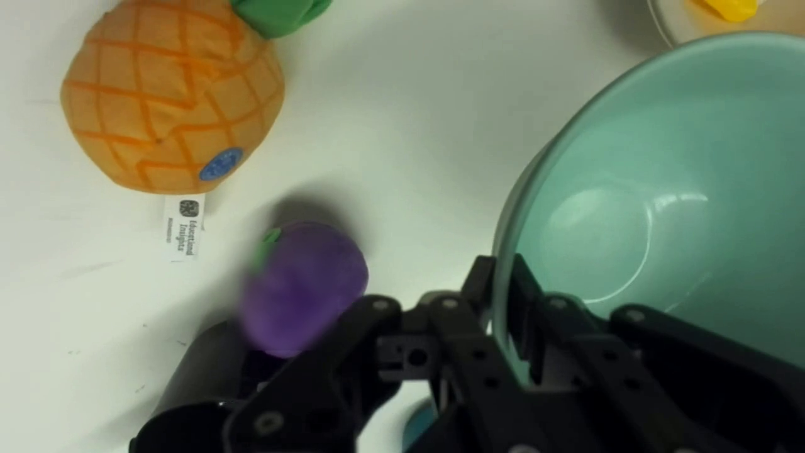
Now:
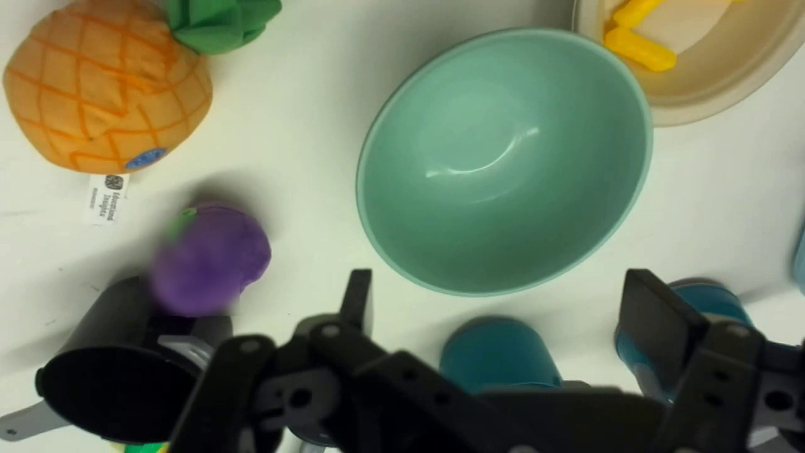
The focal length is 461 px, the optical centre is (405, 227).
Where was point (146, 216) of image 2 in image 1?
[227, 251]
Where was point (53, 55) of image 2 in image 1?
[108, 51]
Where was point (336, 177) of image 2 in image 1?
[430, 171]
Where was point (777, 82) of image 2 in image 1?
out of view
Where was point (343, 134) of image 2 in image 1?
[433, 116]
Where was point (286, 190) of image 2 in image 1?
[375, 197]
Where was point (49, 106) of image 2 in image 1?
[110, 110]
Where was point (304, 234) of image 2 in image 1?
[400, 247]
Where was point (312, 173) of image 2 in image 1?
[401, 171]
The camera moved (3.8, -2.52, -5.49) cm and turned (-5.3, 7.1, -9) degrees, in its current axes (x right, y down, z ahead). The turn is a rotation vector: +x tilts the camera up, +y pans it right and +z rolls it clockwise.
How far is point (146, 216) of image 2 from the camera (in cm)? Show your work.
Same point in image 1: (227, 251)
Lens distortion: small
Without the rotation = (227, 251) rotated by (5.3, -7.1, 9) degrees = (159, 174)
Disparity in y = 174 - 216 = -42 px
Pixels from centre = 174 - 227 = -53 px
Depth = (focal length * move down - pixels from centre * move ahead) / disparity = (461 * (-2.52) - (-53) * (-5.49)) / (-42) = (-1161.72 - 290.97) / (-42) = -1452.69 / (-42) = 34.6 cm
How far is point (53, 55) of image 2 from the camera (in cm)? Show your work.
Same point in image 1: (108, 51)
Lens distortion: small
Without the rotation = (108, 51) rotated by (5.3, -7.1, 9) degrees = (43, -76)
Disparity in y = -76 - 55 = -131 px
Pixels from centre = -76 - 227 = -303 px
Depth = (focal length * move down - pixels from centre * move ahead) / disparity = (461 * (-2.52) - (-303) * (-5.49)) / (-131) = (-1161.72 - 1663.47) / (-131) = -2825.19 / (-131) = 21.6 cm
